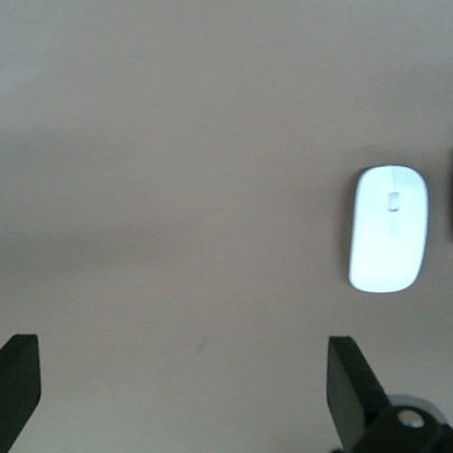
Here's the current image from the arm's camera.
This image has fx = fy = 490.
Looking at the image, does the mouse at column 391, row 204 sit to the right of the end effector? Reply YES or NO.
YES.

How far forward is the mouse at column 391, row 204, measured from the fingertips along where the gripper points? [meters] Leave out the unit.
0.236

